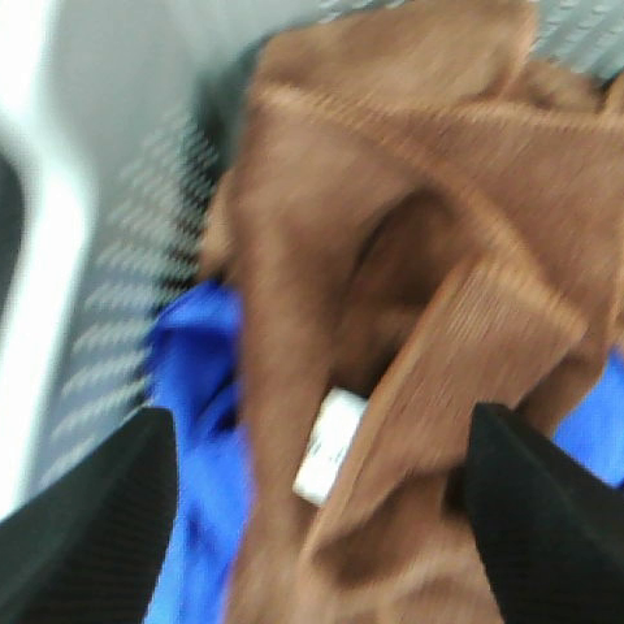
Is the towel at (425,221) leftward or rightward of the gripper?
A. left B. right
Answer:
B
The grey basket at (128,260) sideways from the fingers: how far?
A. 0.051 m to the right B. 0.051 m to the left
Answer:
B
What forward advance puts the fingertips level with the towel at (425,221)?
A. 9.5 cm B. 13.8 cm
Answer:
A
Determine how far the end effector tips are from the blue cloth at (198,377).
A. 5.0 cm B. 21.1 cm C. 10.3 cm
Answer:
C
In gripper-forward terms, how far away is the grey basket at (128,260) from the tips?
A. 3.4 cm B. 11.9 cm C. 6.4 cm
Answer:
C
